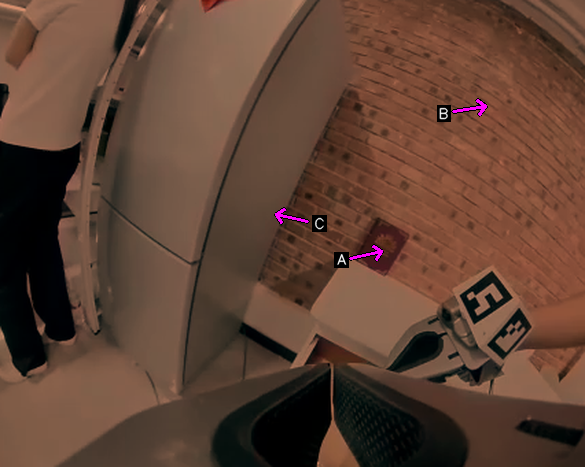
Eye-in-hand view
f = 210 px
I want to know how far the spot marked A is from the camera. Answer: The camera is separated from the spot marked A by 872 mm.
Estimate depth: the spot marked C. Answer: The depth of the spot marked C is 919 mm.
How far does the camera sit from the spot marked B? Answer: The spot marked B lies at roughly 668 mm from the camera.
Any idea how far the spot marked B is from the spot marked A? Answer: The Euclidean distance from the spot marked B to the spot marked A measures 884 mm.
